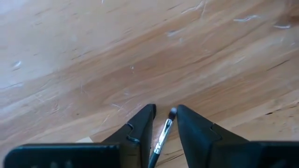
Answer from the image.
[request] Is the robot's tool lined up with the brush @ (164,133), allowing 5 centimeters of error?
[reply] Yes.
